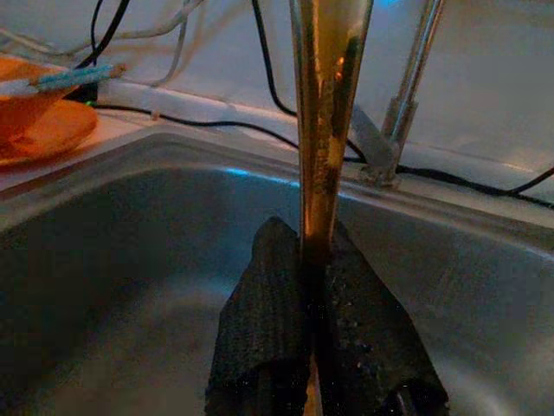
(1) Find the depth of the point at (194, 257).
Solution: 36.5 centimetres.
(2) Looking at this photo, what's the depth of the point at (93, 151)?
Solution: 34.2 centimetres.
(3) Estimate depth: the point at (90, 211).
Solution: 28.7 centimetres.
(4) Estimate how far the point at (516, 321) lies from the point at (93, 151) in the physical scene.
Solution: 41.8 centimetres.
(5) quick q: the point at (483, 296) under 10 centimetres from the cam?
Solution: Nope.
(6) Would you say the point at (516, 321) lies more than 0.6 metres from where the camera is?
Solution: Nope.
